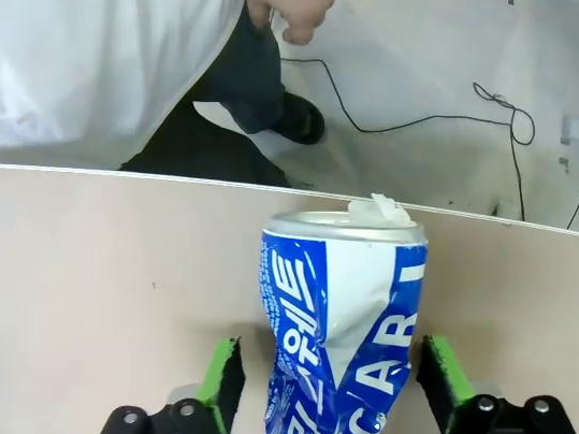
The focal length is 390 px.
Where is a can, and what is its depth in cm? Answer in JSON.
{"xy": [343, 348], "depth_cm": 11.0}
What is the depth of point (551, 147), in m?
0.939
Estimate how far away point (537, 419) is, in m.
0.091
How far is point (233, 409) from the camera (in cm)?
12.8
